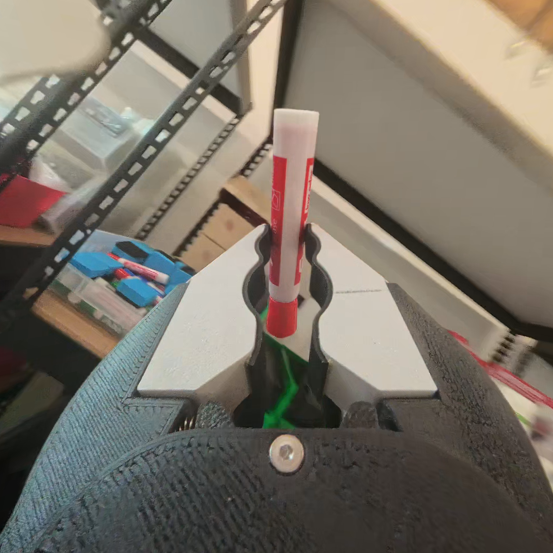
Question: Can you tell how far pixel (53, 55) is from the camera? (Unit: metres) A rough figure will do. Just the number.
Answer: 0.13

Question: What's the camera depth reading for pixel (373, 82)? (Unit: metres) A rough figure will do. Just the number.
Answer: 0.53

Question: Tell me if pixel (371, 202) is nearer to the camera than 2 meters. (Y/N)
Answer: Y.

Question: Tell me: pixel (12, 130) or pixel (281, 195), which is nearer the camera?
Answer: pixel (281, 195)

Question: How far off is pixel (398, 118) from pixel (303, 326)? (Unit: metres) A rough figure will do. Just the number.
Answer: 0.54

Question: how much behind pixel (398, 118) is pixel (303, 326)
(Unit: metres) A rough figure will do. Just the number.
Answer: 0.20

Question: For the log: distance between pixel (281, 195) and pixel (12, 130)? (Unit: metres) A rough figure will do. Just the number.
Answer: 0.48

